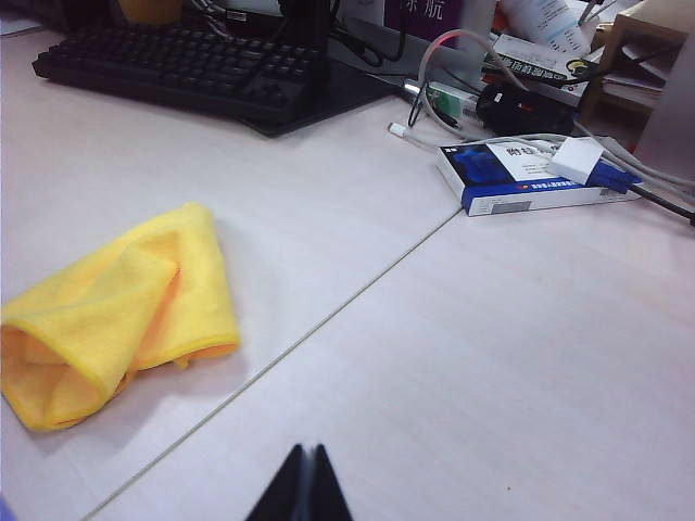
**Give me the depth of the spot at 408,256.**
0.427 meters

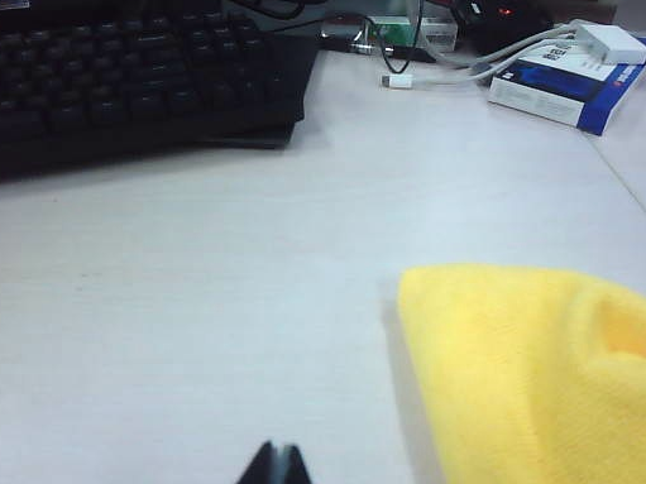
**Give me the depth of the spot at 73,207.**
0.350 meters

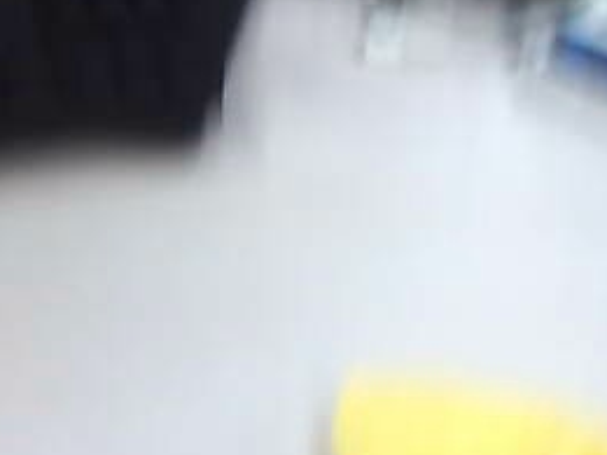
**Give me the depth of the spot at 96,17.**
0.507 meters

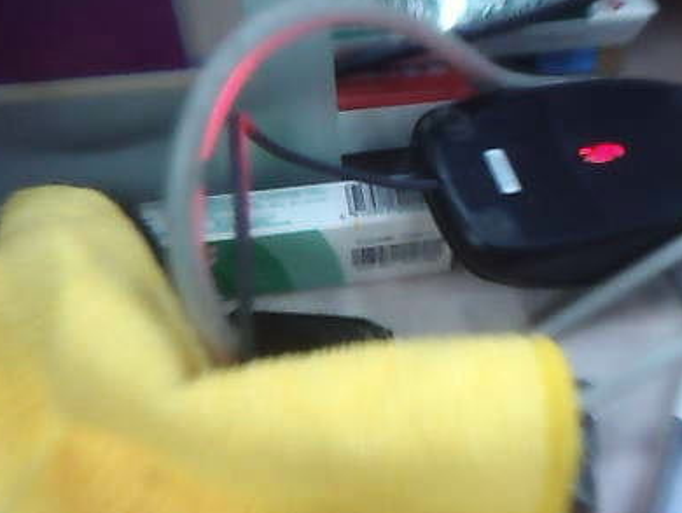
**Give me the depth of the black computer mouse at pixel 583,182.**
0.216 meters

